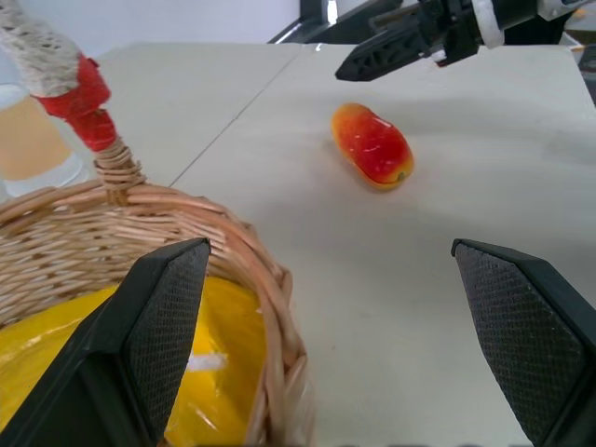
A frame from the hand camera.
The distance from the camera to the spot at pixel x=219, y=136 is 16.4 in.
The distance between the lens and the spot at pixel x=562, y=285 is 2.8 in.
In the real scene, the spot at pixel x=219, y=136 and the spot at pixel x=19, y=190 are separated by 7.9 in, point to point.
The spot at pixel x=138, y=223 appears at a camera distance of 7.7 in.
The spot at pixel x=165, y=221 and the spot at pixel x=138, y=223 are 0.7 in apart.
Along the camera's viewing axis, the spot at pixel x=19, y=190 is 13.4 in out.
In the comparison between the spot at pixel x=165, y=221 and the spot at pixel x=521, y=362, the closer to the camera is the spot at pixel x=521, y=362.
